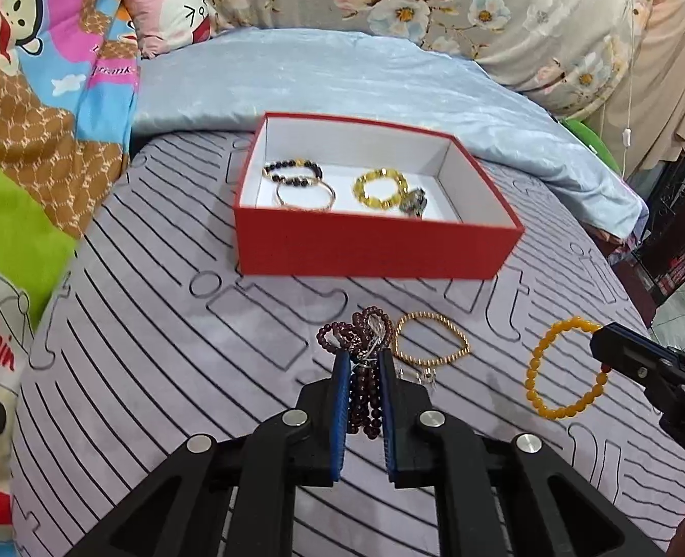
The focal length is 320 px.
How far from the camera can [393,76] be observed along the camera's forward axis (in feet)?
2.07

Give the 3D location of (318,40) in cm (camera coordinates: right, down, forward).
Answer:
(-9.2, -77.5, 81.2)

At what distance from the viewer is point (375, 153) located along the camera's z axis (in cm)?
36.0

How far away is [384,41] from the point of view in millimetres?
860

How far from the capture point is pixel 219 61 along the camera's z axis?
53.8cm

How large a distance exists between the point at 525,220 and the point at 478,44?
1.04 m

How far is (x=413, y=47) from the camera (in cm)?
90.3

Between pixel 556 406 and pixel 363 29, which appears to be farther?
pixel 363 29

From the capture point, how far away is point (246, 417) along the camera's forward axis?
0.17 metres

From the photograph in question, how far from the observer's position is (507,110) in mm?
686

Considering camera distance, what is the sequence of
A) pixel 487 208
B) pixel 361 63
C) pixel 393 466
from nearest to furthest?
1. pixel 393 466
2. pixel 487 208
3. pixel 361 63

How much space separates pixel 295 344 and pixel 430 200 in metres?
0.24

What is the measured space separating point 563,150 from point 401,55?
602 mm

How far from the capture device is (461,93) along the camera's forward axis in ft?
2.20

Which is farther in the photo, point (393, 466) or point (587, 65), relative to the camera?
point (587, 65)

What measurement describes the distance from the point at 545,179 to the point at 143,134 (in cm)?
69.8

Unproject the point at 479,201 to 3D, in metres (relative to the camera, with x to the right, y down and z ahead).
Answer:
(0.143, -0.081, 0.301)

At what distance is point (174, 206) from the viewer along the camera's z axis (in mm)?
277

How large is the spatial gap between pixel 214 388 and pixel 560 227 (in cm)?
46.3

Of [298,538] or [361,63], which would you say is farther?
[361,63]

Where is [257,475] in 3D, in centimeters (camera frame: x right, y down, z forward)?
(-1.9, 4.3, 5.7)

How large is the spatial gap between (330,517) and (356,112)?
46.4 centimetres

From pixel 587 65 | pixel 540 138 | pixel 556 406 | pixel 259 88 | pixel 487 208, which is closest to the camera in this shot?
pixel 556 406
